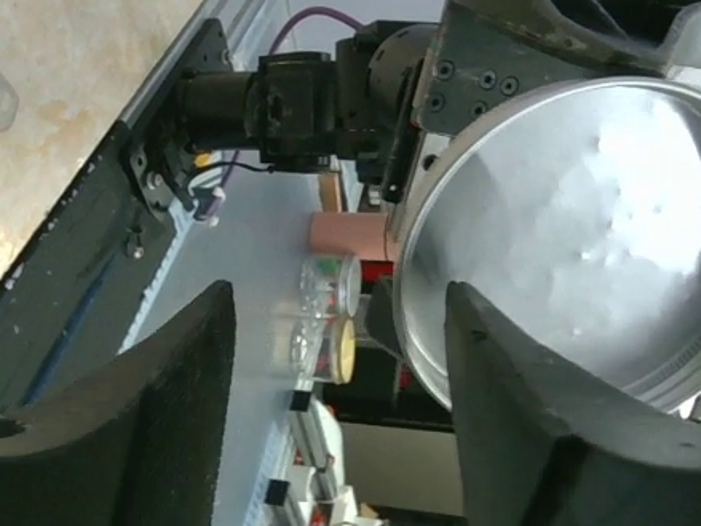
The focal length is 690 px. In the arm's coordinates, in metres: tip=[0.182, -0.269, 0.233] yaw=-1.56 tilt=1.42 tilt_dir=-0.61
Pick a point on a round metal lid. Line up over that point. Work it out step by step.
Round metal lid: at (599, 207)
Spot straight below the gripper: left of the picture
Offset right in the picture ≈ 0.014 m
Offset up in the picture ≈ 0.020 m
Picture right, in the arm's axes = (cos(yaw), sin(yaw)) = (cos(-1.56), sin(-1.56)) = (0.011, -1.000)
Picture up, in the arm's axes = (-sin(yaw), cos(yaw)) = (1.000, 0.011)
Move = offset right · picture right + offset up · picture up = 0.014 · (0.011, -1.000) + 0.020 · (1.000, 0.011) = (0.020, -0.014) m
Goal = tip + move = (0.182, -0.269) + (0.020, -0.014) = (0.202, -0.283) m
Length of the move = √(0.020² + (-0.014)²) = 0.024 m
Already lined up (within 0.02 m)? 0.024 ≥ 0.02, so no
